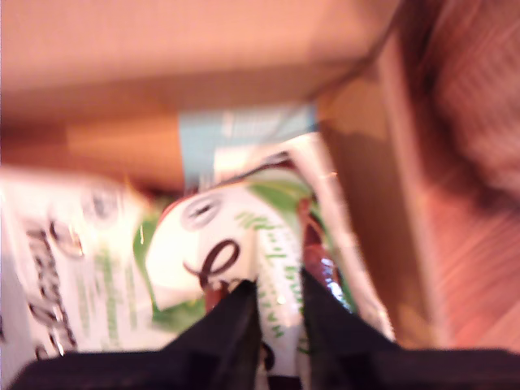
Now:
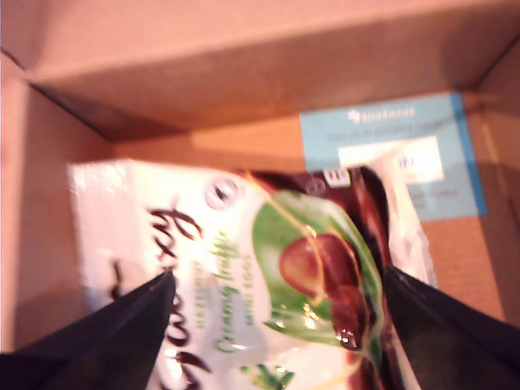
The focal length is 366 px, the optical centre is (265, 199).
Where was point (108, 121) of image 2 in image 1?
out of view
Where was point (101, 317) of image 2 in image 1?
on the gripper
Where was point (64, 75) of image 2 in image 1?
out of view
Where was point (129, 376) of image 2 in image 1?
on the gripper
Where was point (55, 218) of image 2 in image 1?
out of view
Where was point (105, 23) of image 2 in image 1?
out of view
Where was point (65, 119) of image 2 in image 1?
out of view
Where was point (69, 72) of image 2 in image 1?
out of view
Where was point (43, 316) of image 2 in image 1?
out of view
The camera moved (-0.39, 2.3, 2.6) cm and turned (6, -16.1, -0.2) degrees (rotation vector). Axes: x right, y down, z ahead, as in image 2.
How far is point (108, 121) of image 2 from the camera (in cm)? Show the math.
In image 1: out of view, so can't triangulate
Depth by eye ≈ 16.9 cm
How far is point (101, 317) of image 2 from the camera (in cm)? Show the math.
In image 1: it moves with the camera, so can't triangulate
Depth by eye ≈ 9.7 cm
